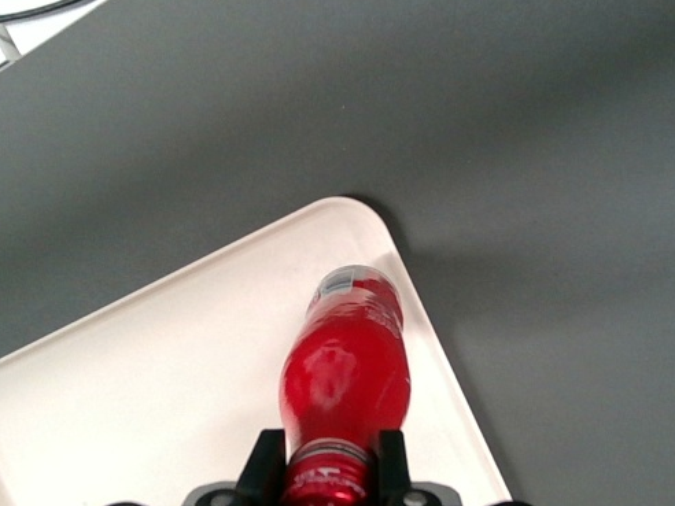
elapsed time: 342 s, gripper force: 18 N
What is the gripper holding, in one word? Bottle
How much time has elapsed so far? The elapsed time is 342 s.
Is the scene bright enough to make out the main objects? Yes, it's well lit
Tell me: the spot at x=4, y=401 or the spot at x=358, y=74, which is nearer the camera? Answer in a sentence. Of the two, the spot at x=4, y=401 and the spot at x=358, y=74, the one nearest the camera is the spot at x=358, y=74.
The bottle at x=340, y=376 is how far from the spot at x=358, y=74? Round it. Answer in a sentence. The estimated distance from the bottle at x=340, y=376 to the spot at x=358, y=74 is 8 inches.
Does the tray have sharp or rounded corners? Rounded corners
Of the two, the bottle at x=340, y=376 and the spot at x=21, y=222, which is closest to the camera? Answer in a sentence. In this photo, of the bottle at x=340, y=376 and the spot at x=21, y=222, the one closer to the camera is the bottle at x=340, y=376.
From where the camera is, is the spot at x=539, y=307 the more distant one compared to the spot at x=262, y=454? yes
